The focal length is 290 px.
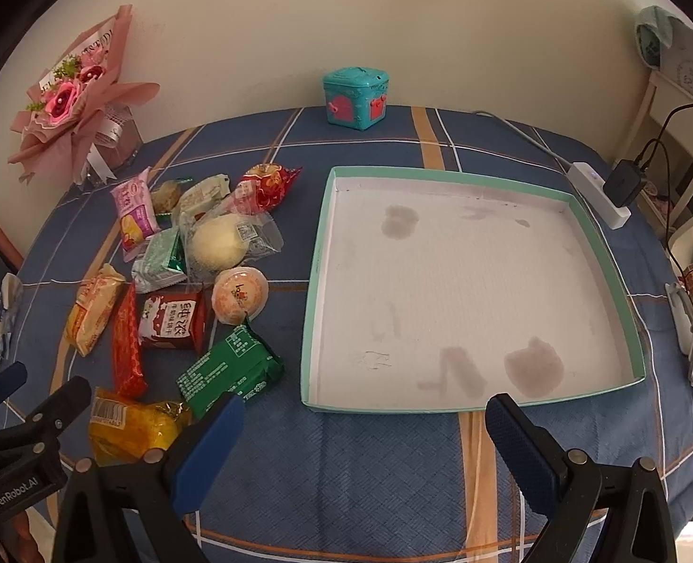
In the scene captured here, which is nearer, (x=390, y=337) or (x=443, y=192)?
(x=390, y=337)

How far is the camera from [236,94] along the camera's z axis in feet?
1.404

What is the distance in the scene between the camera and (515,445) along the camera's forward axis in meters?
0.069

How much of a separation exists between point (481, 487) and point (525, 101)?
23.32 inches

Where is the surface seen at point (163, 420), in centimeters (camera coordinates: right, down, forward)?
(-12.8, 9.1, 15.4)

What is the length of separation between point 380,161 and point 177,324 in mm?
279

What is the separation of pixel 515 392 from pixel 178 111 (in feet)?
2.235

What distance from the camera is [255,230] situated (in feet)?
0.775

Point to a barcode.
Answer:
[109, 411]

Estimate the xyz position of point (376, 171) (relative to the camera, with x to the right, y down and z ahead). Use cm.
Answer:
(2.9, -11.2, 28.0)

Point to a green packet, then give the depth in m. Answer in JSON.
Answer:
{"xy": [231, 371], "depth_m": 0.176}

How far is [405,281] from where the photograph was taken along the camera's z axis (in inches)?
9.21

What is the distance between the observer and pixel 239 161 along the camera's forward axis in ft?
1.165

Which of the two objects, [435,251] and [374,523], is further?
[435,251]

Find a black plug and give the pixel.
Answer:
(625, 184)

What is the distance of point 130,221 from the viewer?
0.263 meters

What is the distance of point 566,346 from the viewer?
0.191 meters

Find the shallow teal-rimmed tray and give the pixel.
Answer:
(636, 351)

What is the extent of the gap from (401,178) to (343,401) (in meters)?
0.220

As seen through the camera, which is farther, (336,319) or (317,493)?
(336,319)

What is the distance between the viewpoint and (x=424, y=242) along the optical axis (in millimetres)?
256

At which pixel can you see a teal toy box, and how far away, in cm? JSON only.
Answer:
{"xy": [354, 97], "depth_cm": 34.1}
